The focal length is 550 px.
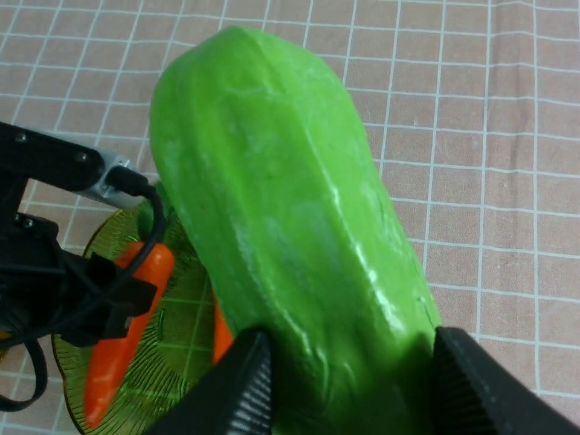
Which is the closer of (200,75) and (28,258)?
(200,75)

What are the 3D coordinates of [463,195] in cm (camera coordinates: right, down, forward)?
(15.9, -2.0, 49.2)

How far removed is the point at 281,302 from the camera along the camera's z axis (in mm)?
106

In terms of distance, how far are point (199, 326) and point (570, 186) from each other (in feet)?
1.16

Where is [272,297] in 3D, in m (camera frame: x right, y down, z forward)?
(-0.003, 0.016, 0.106)

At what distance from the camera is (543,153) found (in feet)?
1.63

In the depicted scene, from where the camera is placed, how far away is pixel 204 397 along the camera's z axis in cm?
8.7

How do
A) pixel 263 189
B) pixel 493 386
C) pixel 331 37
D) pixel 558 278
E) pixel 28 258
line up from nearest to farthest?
pixel 493 386
pixel 263 189
pixel 28 258
pixel 558 278
pixel 331 37

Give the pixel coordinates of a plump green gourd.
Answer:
[290,199]

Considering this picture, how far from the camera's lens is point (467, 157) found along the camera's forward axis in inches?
19.87

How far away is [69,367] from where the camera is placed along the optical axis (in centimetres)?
44.5

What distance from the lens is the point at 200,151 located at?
10.9cm

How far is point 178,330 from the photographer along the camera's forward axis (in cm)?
48.1

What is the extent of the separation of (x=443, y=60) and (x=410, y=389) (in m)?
0.50

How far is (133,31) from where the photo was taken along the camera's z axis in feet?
2.00

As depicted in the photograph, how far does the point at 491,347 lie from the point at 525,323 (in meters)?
0.04

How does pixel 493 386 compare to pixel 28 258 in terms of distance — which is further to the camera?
pixel 28 258

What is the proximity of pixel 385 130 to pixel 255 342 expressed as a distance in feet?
1.46
